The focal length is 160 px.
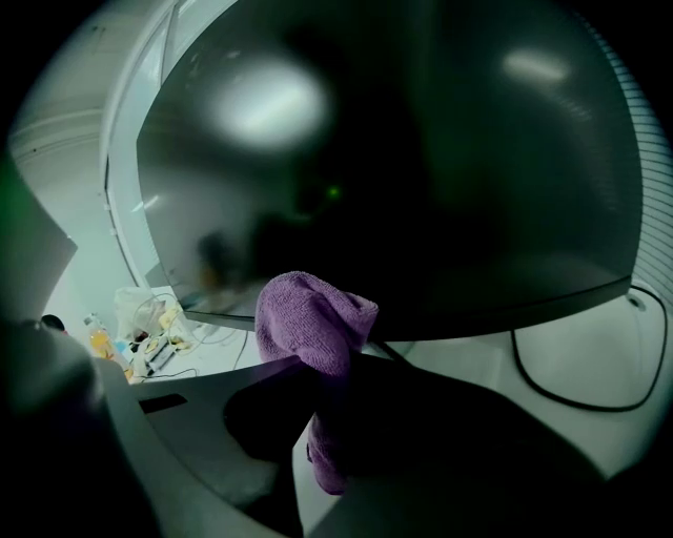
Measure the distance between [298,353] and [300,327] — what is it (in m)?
0.016

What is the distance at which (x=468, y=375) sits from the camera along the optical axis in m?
0.133

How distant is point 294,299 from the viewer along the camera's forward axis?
3.81 inches

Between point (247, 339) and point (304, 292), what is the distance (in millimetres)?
300

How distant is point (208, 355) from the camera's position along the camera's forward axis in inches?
11.01

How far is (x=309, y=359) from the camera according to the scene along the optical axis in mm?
80

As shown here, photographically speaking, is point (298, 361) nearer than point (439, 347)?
Yes

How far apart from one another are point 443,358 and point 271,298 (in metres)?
0.211

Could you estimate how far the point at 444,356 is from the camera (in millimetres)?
166

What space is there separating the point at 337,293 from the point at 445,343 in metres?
0.188

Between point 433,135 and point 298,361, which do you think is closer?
point 433,135

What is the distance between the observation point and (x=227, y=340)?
315 millimetres

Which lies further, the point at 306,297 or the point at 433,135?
the point at 306,297

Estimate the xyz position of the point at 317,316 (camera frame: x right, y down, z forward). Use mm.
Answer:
(-11, 27, 91)

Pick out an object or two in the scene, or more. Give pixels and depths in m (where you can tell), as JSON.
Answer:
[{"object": "cloth", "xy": [311, 316], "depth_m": 0.090}, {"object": "monitor", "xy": [421, 158]}]

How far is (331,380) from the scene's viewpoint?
79mm

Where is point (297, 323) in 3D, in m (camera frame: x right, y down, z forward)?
(-0.023, 0.031, 0.090)

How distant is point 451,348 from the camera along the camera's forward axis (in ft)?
0.562
